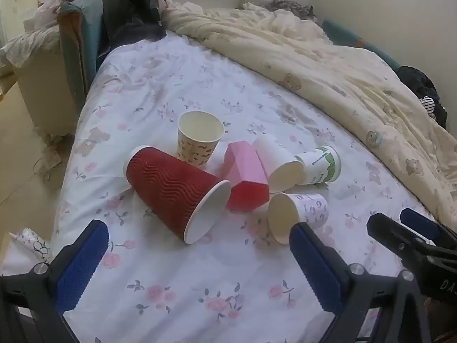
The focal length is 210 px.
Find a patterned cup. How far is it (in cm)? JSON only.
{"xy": [197, 140], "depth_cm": 28.5}
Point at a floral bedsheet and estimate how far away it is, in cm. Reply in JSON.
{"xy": [190, 292], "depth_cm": 20.6}
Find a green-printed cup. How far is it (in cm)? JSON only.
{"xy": [320, 164], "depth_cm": 31.0}
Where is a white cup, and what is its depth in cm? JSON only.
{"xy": [280, 161], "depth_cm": 29.1}
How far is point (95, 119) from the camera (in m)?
0.36
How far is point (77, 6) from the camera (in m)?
0.33
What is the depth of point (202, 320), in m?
0.18
